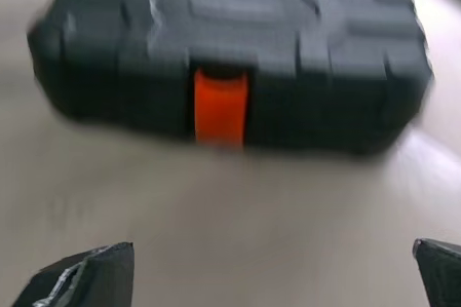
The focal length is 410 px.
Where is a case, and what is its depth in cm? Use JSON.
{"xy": [234, 47], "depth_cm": 23.2}
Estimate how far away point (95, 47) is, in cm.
22.9
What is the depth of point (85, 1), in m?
0.252
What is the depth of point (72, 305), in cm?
6.5
